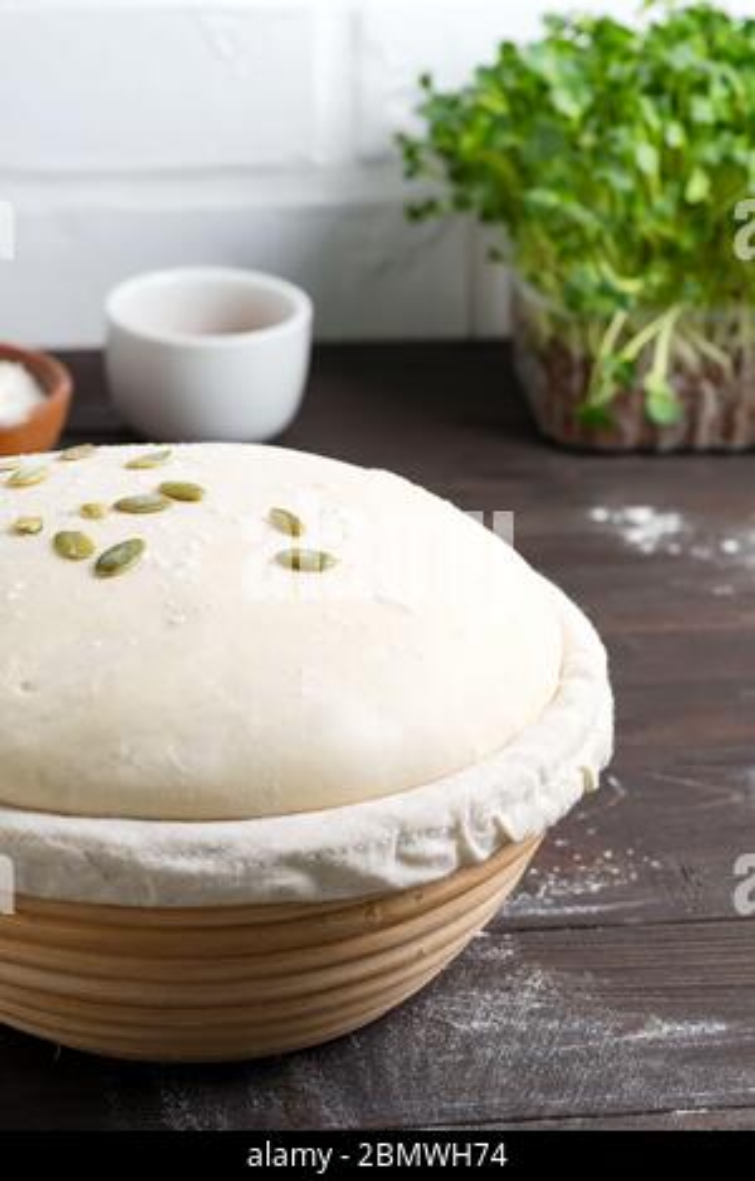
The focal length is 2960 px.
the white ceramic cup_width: 0.08 m
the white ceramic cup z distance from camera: 1.21 m
